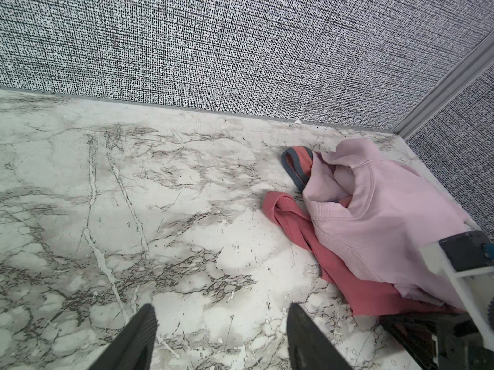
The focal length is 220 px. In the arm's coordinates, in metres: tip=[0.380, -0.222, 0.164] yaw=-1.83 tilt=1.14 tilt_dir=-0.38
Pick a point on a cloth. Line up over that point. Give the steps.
Cloth: at (374, 299)
Spot straight below the gripper: (176, 348)
Offset right in the image ≈ 0.232 m
Offset up in the image ≈ 0.047 m
Image right, in the arm's axes = (cos(yaw), sin(yaw)) = (cos(-1.83), sin(-1.83)) = (-0.256, -0.967)
Image up, in the arm's axes = (-sin(yaw), cos(yaw)) = (0.967, -0.256)
Move = offset right · image right + offset up · image up = 0.232 · (-0.256, -0.967) + 0.047 · (0.967, -0.256) = (-0.014, -0.236) m
Target = tip + move = (0.380, -0.222) + (-0.014, -0.236) = (0.366, -0.458) m
Length of the move = √((-0.014)² + (-0.236)²) = 0.236 m
Lined up before moving (within 0.02 m)? 0.236 ≥ 0.02, so no
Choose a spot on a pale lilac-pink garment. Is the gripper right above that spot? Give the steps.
Pale lilac-pink garment: at (399, 215)
Spot straight below the gripper: (176, 348)
Offset right in the image ≈ 0.277 m
Offset up in the image ≈ 0.139 m
Image right, in the arm's axes = (cos(yaw), sin(yaw)) = (cos(-1.83), sin(-1.83)) = (-0.256, -0.967)
Image up, in the arm's axes = (-sin(yaw), cos(yaw)) = (0.967, -0.256)
Move = offset right · image right + offset up · image up = 0.277 · (-0.256, -0.967) + 0.139 · (0.967, -0.256) = (0.064, -0.303) m
Target = tip + move = (0.380, -0.222) + (0.064, -0.303) = (0.444, -0.525) m
Length of the move = √(0.064² + (-0.303)²) = 0.310 m
Lined up (within 0.02 m)? 0.310 ≥ 0.02, so no
